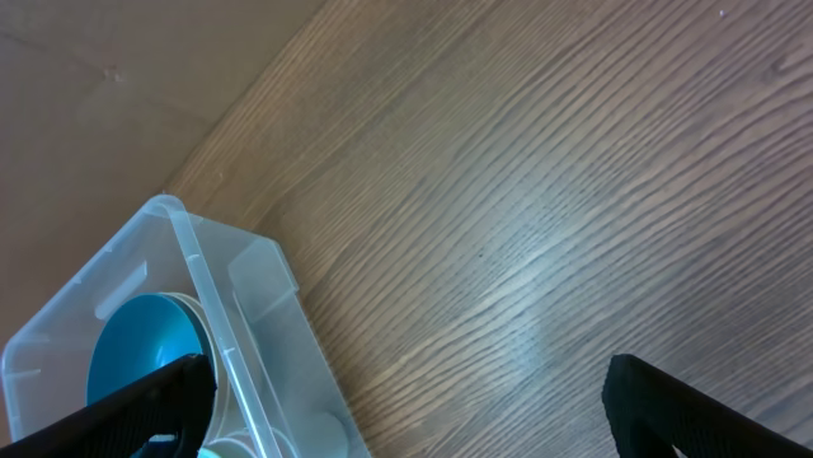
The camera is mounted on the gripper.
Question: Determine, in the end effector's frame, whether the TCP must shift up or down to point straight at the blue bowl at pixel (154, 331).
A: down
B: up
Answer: A: down

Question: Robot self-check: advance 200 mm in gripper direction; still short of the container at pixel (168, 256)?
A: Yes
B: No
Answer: A: Yes

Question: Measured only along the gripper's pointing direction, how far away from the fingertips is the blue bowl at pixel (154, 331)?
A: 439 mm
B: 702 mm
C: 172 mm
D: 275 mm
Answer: D: 275 mm

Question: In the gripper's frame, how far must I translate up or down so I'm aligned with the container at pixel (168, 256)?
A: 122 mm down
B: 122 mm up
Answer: A: 122 mm down

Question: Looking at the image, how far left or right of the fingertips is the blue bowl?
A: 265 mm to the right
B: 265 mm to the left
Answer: B: 265 mm to the left

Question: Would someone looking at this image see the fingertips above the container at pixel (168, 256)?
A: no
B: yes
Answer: A: no

